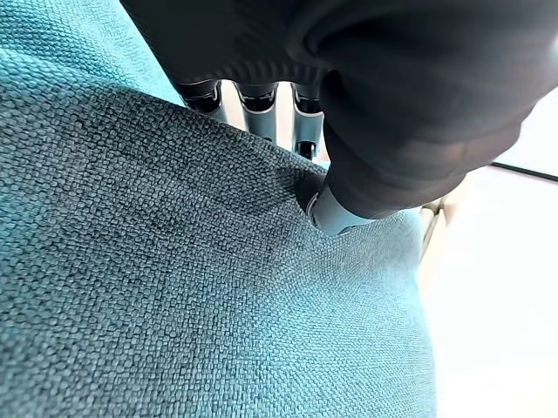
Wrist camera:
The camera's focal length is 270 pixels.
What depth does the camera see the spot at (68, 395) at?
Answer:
It's 7.1 cm away.
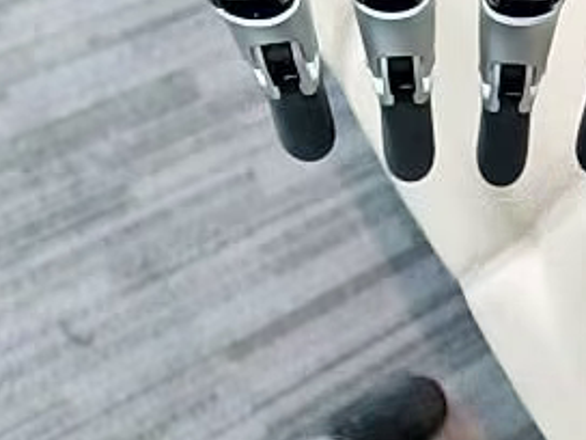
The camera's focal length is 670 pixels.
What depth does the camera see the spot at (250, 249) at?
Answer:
It's 60.9 cm away.
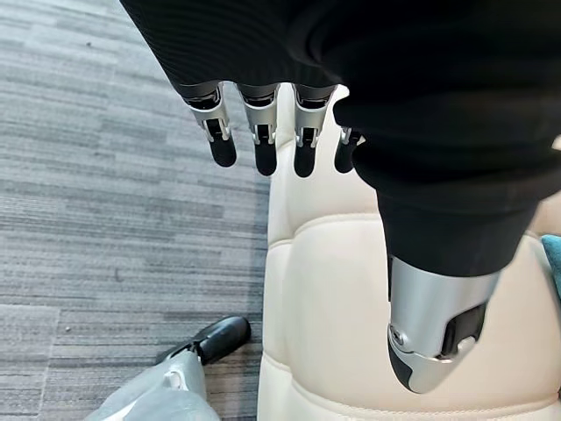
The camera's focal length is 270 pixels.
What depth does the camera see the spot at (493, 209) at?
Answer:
It's 5.1 cm away.
